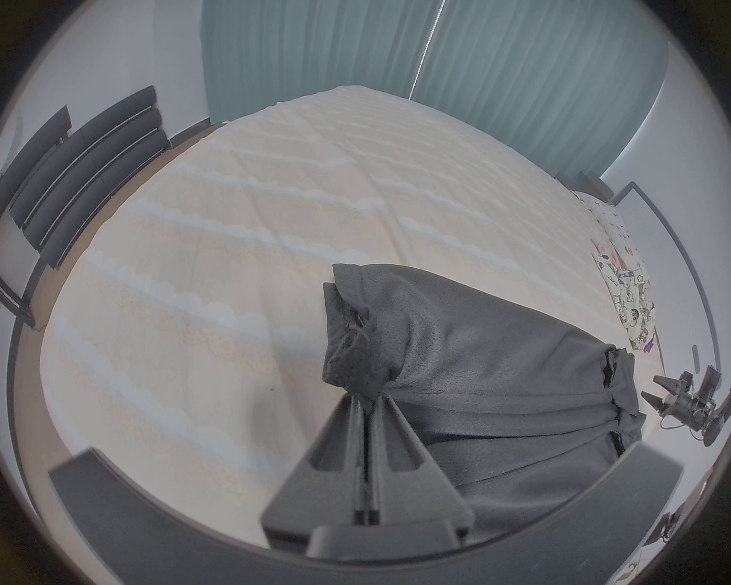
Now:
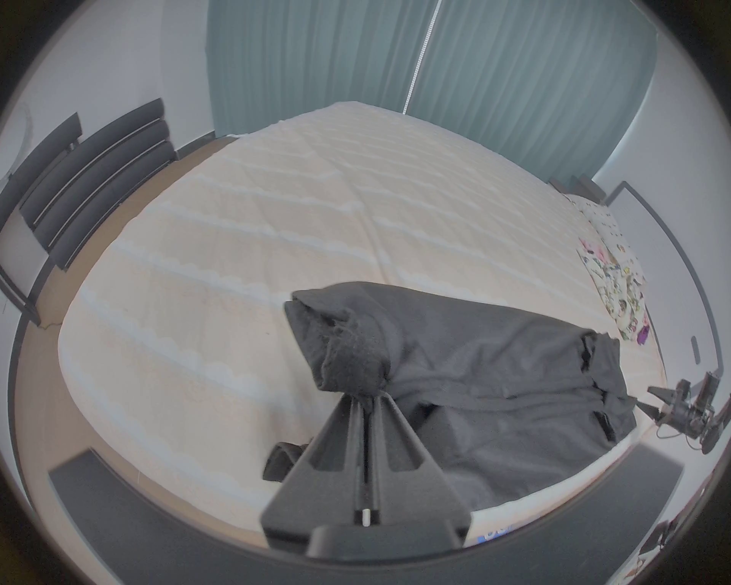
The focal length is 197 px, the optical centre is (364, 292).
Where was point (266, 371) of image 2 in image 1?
[276, 440]
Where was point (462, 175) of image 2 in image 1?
[481, 168]
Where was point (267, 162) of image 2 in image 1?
[262, 147]
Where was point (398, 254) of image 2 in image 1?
[430, 268]
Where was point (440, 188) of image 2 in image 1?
[464, 183]
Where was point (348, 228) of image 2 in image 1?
[367, 232]
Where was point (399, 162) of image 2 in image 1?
[416, 151]
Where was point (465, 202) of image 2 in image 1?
[491, 200]
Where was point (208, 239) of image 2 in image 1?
[187, 249]
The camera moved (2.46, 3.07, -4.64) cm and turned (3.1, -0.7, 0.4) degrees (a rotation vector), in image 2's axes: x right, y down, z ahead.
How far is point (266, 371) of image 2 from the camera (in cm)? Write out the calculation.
Match in image 1: (276, 440)
Lens distortion: too large to triangulate
Estimated depth ~ 13.4 cm
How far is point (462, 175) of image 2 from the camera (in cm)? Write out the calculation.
Match in image 1: (481, 168)
Lens distortion: too large to triangulate
Estimated depth ~ 42.3 cm
